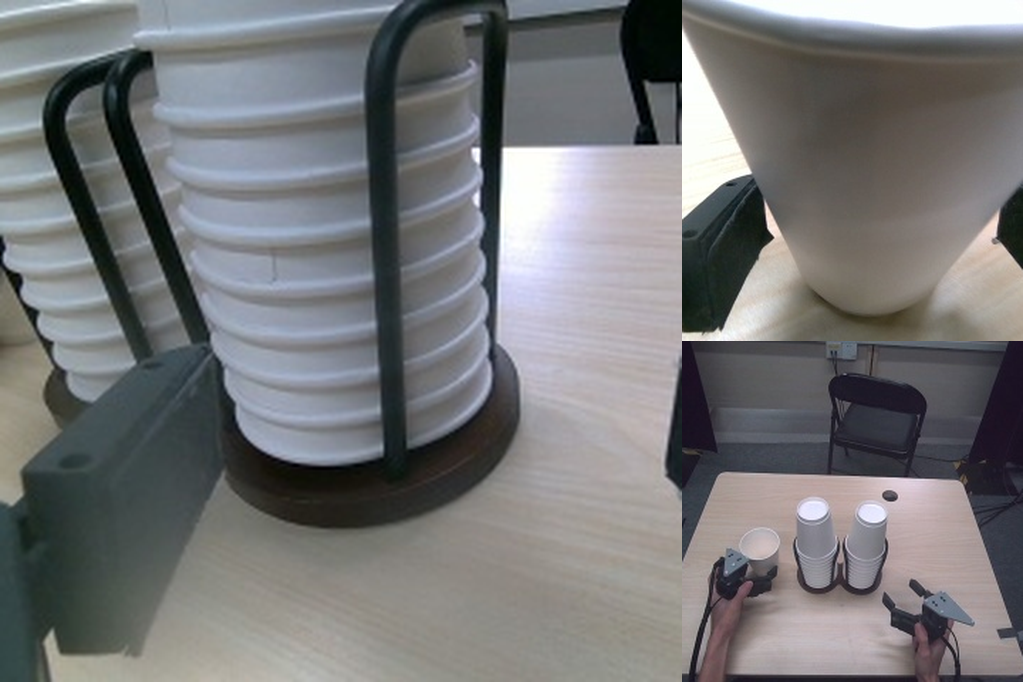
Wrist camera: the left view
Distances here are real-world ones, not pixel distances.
From the spot at (373, 376) to the spot at (257, 473) it is 5.5 cm.
The spot at (75, 532) sits 6.9 cm from the camera.
Comparing the spot at (544, 234) with the spot at (345, 308), the nearer to the camera is the spot at (345, 308).
The z-distance from the camera to the spot at (373, 376) is 16.1 cm.
In the comparison between the spot at (260, 495) and the spot at (288, 103), the closer to the camera is the spot at (288, 103).
